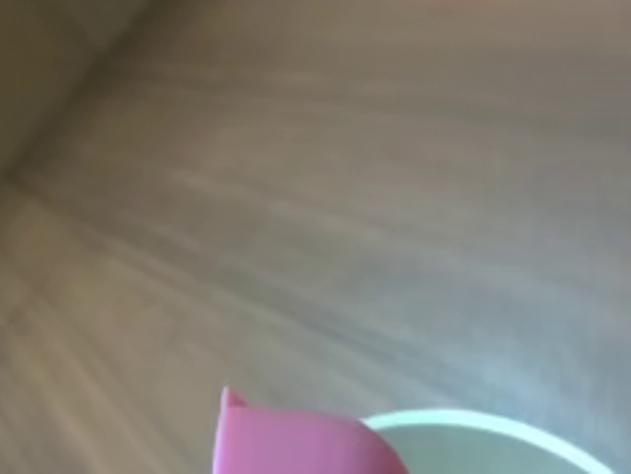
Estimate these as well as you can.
Of the surface at x=243, y=179 and the surface at x=515, y=115, the one with the larger depth is the surface at x=243, y=179.
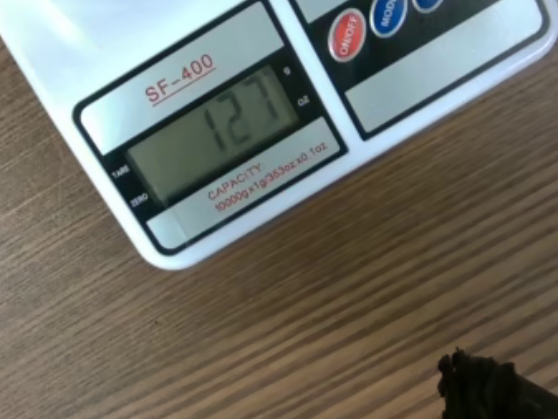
Of the surface at x=240, y=221 and the surface at x=408, y=255, the one with the larger depth is the surface at x=408, y=255.
